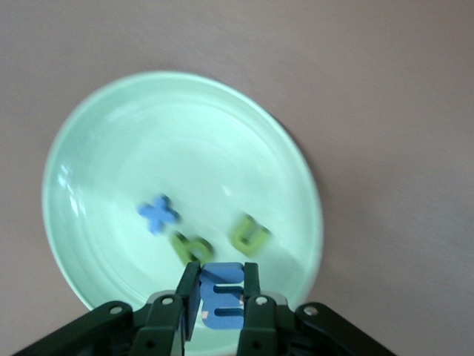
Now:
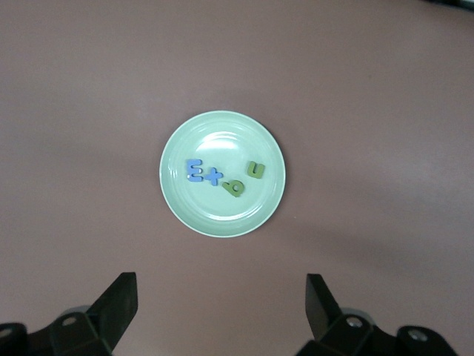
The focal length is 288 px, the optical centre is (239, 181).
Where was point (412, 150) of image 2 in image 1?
out of view
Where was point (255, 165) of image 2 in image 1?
[254, 228]
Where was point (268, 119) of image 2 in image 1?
[319, 138]
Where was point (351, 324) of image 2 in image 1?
on the gripper
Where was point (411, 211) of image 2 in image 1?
out of view
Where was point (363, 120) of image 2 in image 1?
out of view
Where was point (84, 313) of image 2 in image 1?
on the gripper
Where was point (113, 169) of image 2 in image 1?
out of view
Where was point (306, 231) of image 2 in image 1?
out of view
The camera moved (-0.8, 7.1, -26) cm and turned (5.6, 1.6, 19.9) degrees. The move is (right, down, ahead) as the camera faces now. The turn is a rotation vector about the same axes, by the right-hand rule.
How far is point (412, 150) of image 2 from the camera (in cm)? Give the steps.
Same point in image 1: out of view, so can't triangulate
Estimated depth: about 43.3 cm
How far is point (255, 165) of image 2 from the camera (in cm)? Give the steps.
Same point in image 1: (254, 228)
Lens distortion: small
Corrected for the turn = (254, 228) rotated by (-5.6, -1.6, -19.9) degrees = (267, 250)
Shift in y = 250 - 165 = 85 px
Pixels from centre = 250 - 181 = 69 px
Depth = (focal length * move down - pixels from centre * move ahead) / shift = (288 * 7.1 - 69 * (-26)) / 85 = (2044.8 - (-1794)) / 85 = 3838.8 / 85 = 45.2 cm
